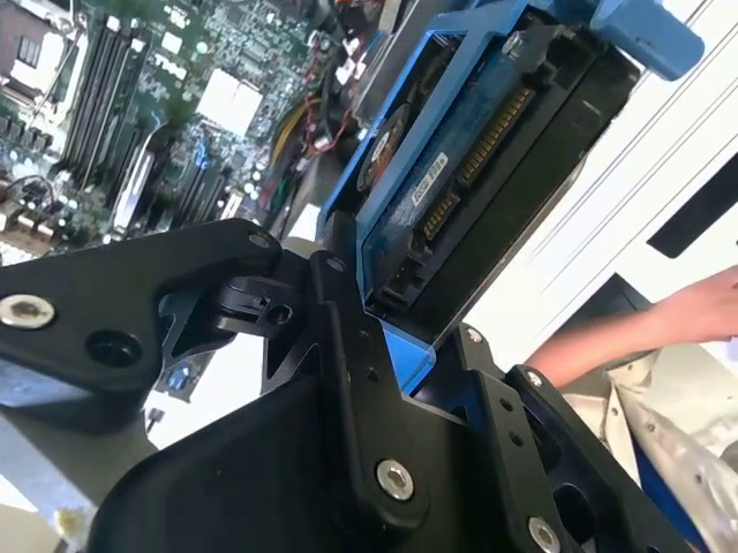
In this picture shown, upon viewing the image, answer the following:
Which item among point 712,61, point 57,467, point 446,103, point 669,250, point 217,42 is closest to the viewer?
point 57,467

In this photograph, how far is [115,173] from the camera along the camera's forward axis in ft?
1.38

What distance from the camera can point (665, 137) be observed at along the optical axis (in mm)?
440

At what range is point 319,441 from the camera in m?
0.07

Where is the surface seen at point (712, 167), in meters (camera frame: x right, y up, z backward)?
(0.348, 0.109, -0.457)

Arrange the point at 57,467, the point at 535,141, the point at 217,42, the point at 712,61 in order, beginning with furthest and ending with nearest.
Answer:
the point at 712,61 → the point at 217,42 → the point at 535,141 → the point at 57,467

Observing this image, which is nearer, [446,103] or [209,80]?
[446,103]

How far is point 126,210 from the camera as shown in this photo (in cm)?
37.1

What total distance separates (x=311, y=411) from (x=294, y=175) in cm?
33.2

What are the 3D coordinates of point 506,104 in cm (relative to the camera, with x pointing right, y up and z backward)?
(3.1, 3.9, -10.2)

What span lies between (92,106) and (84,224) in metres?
0.12

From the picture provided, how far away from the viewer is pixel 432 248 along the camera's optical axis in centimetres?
11.3

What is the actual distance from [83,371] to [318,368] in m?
0.04

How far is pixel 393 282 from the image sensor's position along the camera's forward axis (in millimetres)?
116

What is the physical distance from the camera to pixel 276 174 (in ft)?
1.18

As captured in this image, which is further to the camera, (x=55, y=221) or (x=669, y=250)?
(x=669, y=250)

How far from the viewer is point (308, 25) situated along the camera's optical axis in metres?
0.37

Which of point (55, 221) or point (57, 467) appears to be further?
point (55, 221)

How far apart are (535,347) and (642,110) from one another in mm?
293

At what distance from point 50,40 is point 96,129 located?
0.07 m

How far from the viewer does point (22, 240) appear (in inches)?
16.78

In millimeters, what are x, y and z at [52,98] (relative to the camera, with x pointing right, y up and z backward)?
(-271, 152, -386)

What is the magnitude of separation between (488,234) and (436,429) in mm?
48
